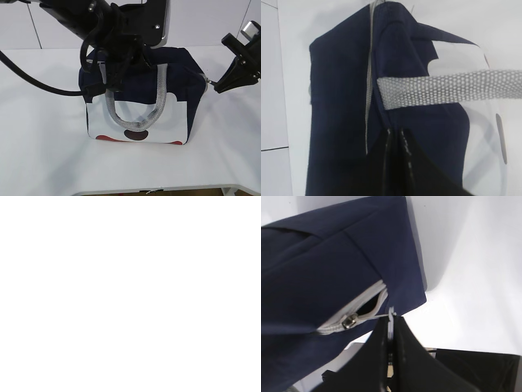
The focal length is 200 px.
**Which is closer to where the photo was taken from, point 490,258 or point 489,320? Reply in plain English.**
Point 490,258 is closer.

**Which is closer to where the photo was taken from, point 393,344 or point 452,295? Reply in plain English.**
Point 393,344 is closer.

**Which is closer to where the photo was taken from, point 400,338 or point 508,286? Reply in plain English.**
Point 400,338 is closer.

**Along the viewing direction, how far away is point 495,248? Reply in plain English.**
It's 19.9 cm away.

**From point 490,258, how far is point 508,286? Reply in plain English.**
About 3.5 cm, straight-line.

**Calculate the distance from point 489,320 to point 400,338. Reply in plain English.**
That's roughly 18.7 cm.

